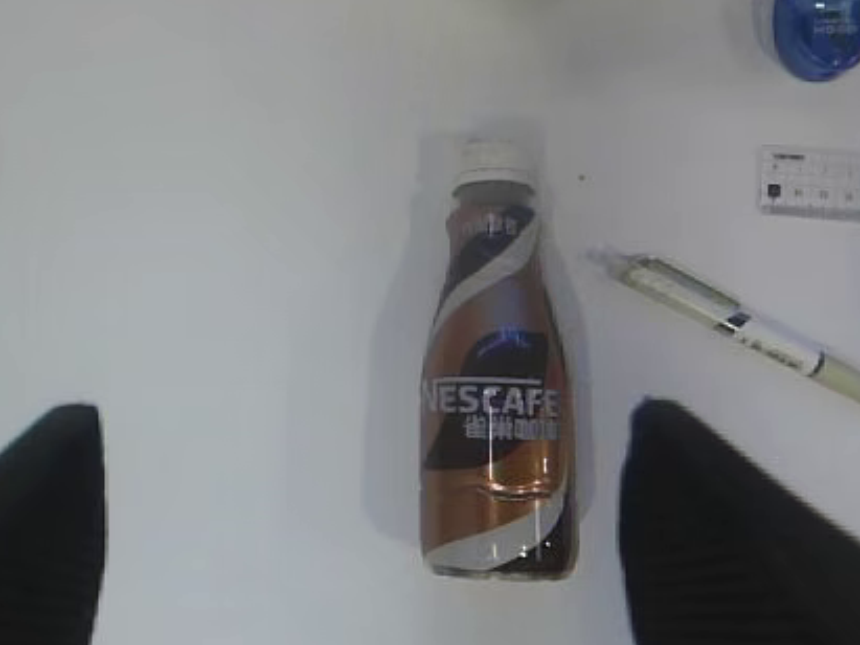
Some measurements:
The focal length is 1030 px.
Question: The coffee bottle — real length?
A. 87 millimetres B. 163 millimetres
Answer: B

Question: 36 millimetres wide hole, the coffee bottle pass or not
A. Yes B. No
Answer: B

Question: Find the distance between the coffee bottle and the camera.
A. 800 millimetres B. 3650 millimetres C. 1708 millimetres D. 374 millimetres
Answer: D

